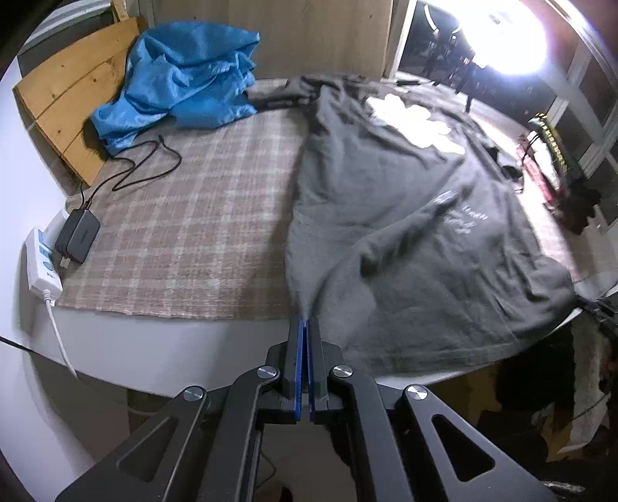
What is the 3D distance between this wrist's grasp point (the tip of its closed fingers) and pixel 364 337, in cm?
7.3

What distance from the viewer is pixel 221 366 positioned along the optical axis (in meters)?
0.172

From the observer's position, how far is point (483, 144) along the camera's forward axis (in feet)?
1.170

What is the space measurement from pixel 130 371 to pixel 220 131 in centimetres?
34.6

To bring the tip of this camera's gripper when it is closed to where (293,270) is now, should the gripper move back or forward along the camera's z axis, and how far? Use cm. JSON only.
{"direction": "forward", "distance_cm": 6.3}

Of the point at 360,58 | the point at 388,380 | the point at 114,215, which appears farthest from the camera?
the point at 360,58

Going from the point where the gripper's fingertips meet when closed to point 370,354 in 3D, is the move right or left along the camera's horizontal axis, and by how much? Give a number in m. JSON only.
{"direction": "right", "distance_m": 0.050}

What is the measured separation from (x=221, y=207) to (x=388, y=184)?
7.82 inches

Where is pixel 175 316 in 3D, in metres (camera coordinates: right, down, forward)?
(-0.118, 0.051, 0.186)

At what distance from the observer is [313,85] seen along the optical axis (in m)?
0.385

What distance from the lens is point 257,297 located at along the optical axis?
0.201m

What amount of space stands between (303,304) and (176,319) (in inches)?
4.57

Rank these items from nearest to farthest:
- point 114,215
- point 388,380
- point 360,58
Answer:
1. point 388,380
2. point 114,215
3. point 360,58

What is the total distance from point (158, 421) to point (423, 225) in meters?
0.261

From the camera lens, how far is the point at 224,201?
24.8 centimetres

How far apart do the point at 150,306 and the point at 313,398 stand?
0.192m

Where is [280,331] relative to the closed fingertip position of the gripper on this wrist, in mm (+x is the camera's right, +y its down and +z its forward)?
(-21, 25, 59)

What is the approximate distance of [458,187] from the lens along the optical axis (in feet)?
0.894

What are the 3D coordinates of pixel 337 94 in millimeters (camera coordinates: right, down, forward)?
(59, -319, 376)

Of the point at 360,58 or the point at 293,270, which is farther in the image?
the point at 360,58

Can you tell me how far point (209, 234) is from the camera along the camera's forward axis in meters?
0.227

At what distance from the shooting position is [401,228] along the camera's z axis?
0.222 m

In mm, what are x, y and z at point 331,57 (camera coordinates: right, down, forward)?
(59, -479, 407)

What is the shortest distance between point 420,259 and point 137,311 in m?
0.282

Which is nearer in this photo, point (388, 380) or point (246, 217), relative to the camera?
point (388, 380)

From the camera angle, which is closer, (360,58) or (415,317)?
(415,317)

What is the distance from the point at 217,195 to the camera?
25.2 centimetres
